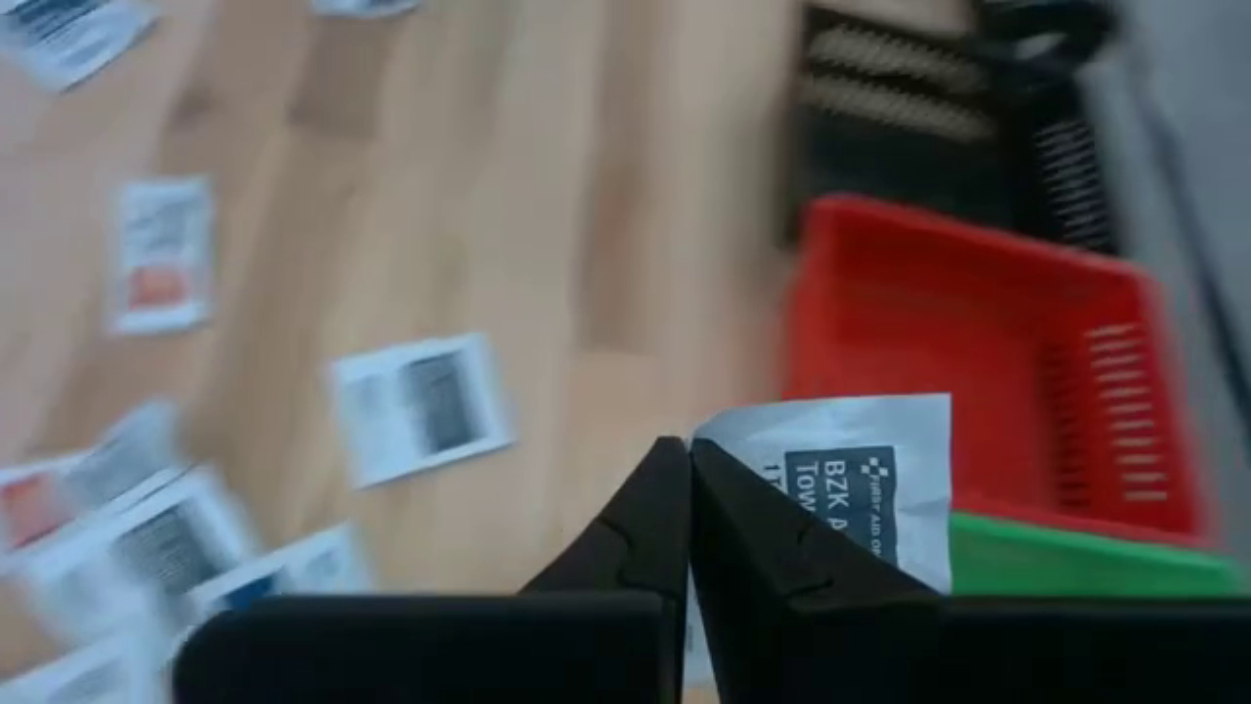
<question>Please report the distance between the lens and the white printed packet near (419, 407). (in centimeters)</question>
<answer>It's about 24.0 centimeters away.</answer>
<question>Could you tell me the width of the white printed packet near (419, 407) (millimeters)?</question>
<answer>58 millimeters, roughly.</answer>
